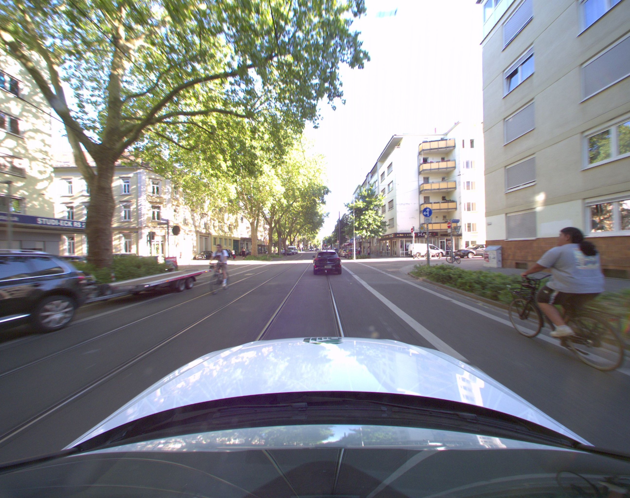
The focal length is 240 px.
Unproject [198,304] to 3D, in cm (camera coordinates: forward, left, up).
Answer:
(682, 350, -161)

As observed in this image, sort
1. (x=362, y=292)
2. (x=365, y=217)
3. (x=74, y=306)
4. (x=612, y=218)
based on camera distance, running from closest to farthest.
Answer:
(x=74, y=306) → (x=362, y=292) → (x=612, y=218) → (x=365, y=217)

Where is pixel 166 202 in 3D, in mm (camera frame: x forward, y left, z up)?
(32708, 21155, 6209)

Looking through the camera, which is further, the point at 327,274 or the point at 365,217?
the point at 365,217

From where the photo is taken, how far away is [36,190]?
17.6 metres

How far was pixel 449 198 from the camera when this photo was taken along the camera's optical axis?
110ft

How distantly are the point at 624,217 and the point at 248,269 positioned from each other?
20876 mm

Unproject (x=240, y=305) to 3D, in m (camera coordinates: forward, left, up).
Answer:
(6.68, 2.25, -1.60)

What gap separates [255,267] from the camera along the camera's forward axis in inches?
841

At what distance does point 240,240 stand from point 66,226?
5619 cm

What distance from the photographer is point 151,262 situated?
1217 centimetres

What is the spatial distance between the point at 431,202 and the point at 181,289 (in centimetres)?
3179

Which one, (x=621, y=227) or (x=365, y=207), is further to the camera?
(x=365, y=207)

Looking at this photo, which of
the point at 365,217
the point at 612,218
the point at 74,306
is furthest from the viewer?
the point at 365,217

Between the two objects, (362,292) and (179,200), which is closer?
(362,292)

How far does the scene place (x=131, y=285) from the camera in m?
7.51

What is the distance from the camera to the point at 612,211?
10795mm

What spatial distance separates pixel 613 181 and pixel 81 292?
673 inches

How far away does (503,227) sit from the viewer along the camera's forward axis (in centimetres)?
1409

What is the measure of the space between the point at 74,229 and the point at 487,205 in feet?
106

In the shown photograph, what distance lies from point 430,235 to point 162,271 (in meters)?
31.6

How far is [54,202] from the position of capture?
740 inches

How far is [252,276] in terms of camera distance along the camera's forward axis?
14126 millimetres
